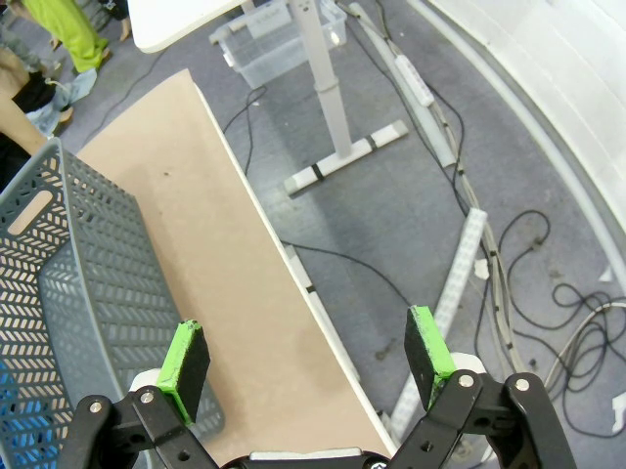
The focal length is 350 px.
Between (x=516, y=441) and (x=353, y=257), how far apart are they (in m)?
1.137

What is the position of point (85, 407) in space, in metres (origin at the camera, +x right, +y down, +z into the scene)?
(-0.065, 0.046, 0.079)

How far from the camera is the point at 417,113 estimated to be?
126.1 cm

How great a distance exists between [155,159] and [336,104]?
2.224 feet

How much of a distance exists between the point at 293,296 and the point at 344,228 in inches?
37.53

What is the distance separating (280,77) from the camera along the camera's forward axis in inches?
56.74

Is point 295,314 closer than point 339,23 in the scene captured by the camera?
Yes

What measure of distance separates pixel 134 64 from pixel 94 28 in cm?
46.4

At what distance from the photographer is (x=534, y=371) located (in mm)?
995

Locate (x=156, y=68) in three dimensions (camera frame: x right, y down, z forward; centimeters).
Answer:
(-85.1, -96.1, 164.2)

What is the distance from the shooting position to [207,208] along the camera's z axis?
1.099 feet

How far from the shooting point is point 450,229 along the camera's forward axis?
3.797 feet

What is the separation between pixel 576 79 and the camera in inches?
32.73

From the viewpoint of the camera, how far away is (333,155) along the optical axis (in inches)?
50.45

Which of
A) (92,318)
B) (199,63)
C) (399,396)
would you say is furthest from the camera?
(199,63)

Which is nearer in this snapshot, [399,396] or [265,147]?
[399,396]

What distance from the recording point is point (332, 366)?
0.911 feet

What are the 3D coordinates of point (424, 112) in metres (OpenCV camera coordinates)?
(0.429, -0.507, 1.253)

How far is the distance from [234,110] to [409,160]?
777 mm

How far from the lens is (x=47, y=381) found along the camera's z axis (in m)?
0.310

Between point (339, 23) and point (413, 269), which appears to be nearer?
point (413, 269)

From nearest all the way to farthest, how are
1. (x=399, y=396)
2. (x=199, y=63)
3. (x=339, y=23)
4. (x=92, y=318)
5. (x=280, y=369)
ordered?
(x=92, y=318) < (x=280, y=369) < (x=399, y=396) < (x=339, y=23) < (x=199, y=63)

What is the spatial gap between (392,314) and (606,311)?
0.829 m
